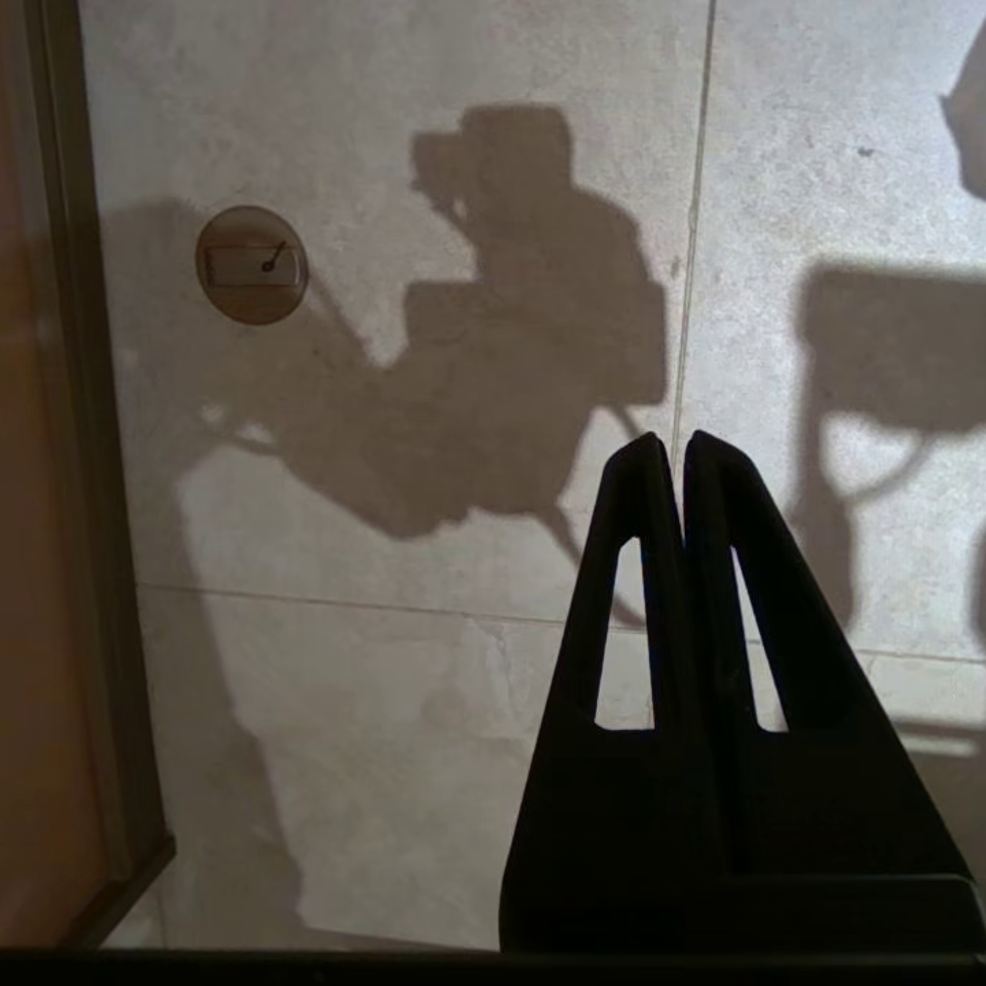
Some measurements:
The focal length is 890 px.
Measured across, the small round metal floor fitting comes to 0.057 m.
